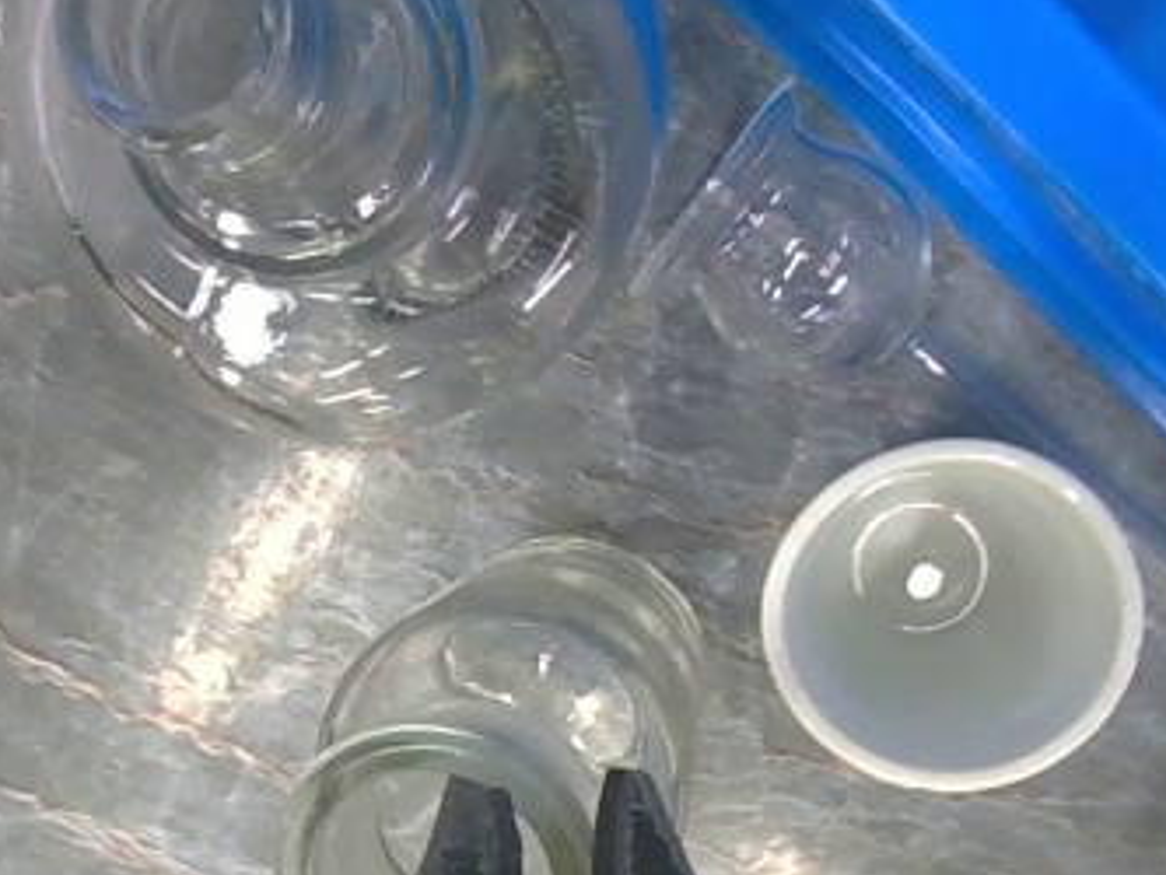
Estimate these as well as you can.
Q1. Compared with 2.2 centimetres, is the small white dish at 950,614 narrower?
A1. no

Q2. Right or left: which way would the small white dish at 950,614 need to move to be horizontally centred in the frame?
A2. left

